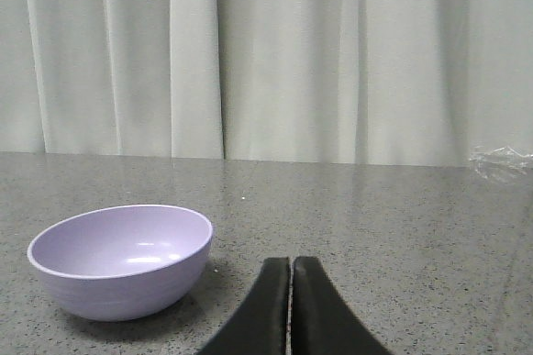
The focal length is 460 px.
What's the range from the camera to the pale lavender bowl? No need to be exact.
39cm.

My fingers vs the pale lavender bowl: how far apart, left to right? No need to be exact.
I'd say 15cm to the left.

